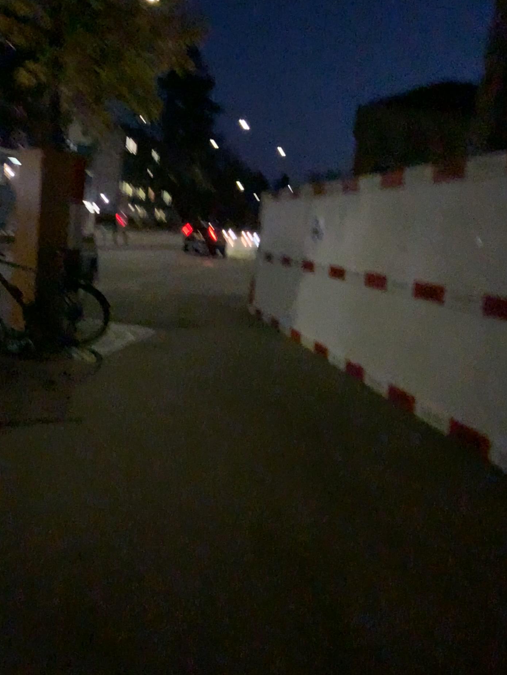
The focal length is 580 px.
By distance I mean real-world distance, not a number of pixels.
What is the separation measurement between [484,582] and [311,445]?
1642 mm

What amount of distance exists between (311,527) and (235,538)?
0.42 m

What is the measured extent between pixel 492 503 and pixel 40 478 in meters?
2.54

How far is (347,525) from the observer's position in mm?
2949

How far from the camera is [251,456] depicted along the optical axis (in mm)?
3713

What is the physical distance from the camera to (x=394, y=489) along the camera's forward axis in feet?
11.3

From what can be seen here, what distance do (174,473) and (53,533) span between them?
0.88 metres

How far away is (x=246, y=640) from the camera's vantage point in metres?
2.04

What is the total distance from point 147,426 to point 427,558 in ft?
6.76

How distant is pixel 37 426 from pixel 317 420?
207 centimetres

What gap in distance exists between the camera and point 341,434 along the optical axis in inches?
171

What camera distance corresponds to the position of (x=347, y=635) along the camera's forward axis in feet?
6.95

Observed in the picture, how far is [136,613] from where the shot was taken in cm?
210

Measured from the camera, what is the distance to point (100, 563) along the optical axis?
2.37 meters

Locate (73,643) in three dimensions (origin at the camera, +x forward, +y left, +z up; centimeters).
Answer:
(191, 58, -99)

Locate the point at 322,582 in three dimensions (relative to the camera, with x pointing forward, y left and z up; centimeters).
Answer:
(242, -29, -101)

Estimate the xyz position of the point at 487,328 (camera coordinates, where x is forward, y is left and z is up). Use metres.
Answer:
(4.17, -1.67, 0.07)

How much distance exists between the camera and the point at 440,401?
4.68m
